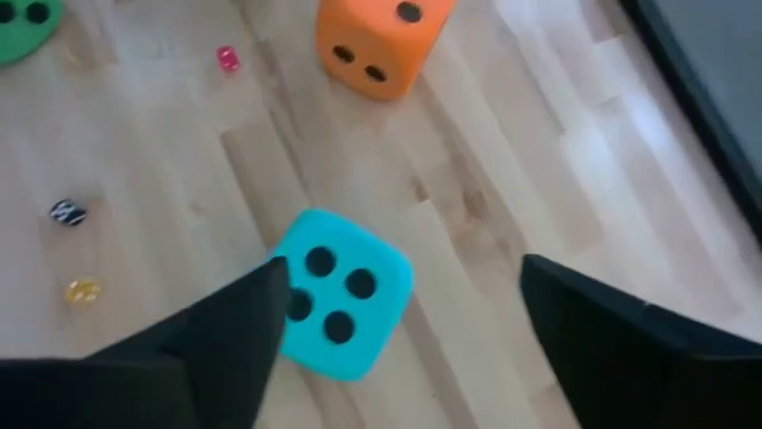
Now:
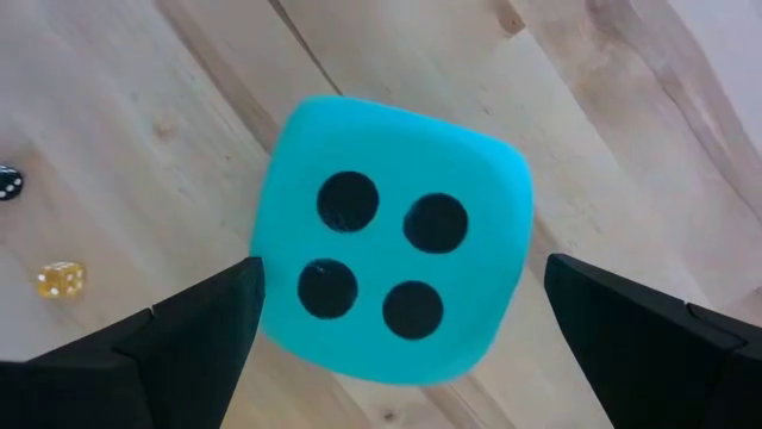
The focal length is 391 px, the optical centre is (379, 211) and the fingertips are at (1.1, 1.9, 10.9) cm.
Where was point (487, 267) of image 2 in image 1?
[382, 311]
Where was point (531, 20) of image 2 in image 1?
[433, 196]
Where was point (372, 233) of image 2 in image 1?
[328, 281]
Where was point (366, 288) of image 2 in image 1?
[318, 309]
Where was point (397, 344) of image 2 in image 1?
[326, 345]
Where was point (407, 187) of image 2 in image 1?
[351, 262]
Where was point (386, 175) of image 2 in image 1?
[343, 253]
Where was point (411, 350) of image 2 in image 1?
[333, 350]
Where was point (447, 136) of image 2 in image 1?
[375, 241]
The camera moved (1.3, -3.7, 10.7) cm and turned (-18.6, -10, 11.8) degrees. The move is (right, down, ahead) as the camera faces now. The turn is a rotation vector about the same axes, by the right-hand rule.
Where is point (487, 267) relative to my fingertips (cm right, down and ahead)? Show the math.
In image 1: (382, 311)
Lens distortion: small
Without the rotation = (382, 311) rotated by (18.6, 10, -11.8) degrees = (457, 173)
Disparity in y = 173 − 267 = -94 px
Pixels from centre = 173 − 211 = -38 px
Depth = (focal length × move down − pixels from centre × move ahead) / disparity = (391 × (-3.7) − (-38) × 10.7) / (-94) = (-1446.7 − (-406.6)) / (-94) = -1040.1 / (-94) = 11.1 cm
Right of the camera = (x − centre x) × depth / focal length = (487 − 379) × 11.1 / 391 = 3.1 cm
Down from the camera = (y − centre y) × depth / focal length = (267 − 211) × 11.1 / 391 = 1.6 cm
Offset = (right, down, depth) − fingertips = (3.1, 1.6, 11.1) − (1.1, 1.9, 10.9) = (2.0, -0.3, 0.2) cm
Between the fingers? maybe
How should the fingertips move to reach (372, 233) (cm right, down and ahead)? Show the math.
In image 1: (328, 281)
Lens distortion: small
Without the rotation = (328, 281) rotated by (18.6, 10, -11.8) degrees = (399, 155)
Disparity in y = 155 − 233 = -78 px
Pixels from centre = 155 − 211 = -56 px
Depth = (focal length × move down − pixels from centre × move ahead) / disparity = (391 × (-3.7) − (-56) × 10.7) / (-78) = (-1446.7 − (-599.2)) / (-78) = -847.5 / (-78) = 10.9 cm
Right of the camera = (x − centre x) × depth / focal length = (372 − 379) × 10.9 / 391 = -0.2 cm
Down from the camera = (y − centre y) × depth / focal length = (233 − 211) × 10.9 / 391 = 0.6 cm
Offset = (right, down, depth) − fingertips = (-0.2, 0.6, 10.9) − (1.1, 1.9, 10.9) = (-1.3, -1.3, 0.0) cm
Between the fingers? maybe
